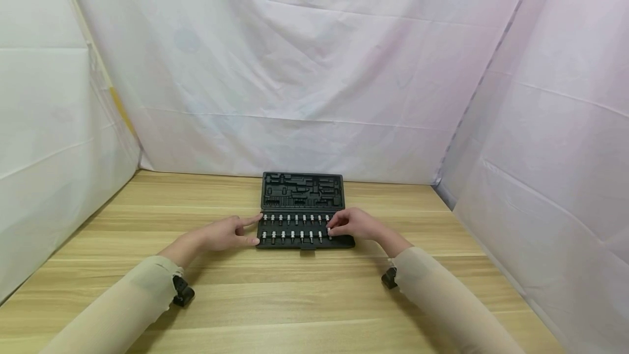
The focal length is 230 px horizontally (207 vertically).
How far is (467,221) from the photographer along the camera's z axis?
2.163 ft

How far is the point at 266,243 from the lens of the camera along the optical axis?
541 mm

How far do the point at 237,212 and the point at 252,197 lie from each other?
0.074 meters

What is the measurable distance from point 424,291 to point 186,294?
413mm

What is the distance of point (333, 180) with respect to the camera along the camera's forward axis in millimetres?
697

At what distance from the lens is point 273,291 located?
1.496 ft

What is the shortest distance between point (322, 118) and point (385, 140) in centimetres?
21.8

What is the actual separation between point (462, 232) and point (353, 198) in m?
0.325

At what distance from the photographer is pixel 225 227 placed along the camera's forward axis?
48.0 centimetres

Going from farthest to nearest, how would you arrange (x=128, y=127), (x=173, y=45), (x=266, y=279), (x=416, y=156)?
1. (x=416, y=156)
2. (x=128, y=127)
3. (x=173, y=45)
4. (x=266, y=279)

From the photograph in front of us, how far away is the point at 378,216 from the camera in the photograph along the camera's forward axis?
0.683 metres

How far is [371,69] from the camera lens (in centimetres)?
62.4

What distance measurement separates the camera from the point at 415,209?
72.1cm

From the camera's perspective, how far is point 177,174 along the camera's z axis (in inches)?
27.87

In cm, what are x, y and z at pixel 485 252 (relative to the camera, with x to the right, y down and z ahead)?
(45.0, 22.1, 59.9)

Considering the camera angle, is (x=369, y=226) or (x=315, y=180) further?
(x=315, y=180)

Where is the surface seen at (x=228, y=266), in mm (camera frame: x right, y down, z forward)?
(-182, 212, 486)

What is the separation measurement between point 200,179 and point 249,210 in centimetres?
21.5

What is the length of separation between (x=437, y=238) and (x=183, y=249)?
618 millimetres

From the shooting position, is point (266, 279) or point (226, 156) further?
point (226, 156)

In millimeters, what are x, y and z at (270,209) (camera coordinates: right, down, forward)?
(-117, 101, 621)

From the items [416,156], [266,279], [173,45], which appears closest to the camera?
[266,279]

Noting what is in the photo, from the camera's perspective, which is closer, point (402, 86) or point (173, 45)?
point (173, 45)
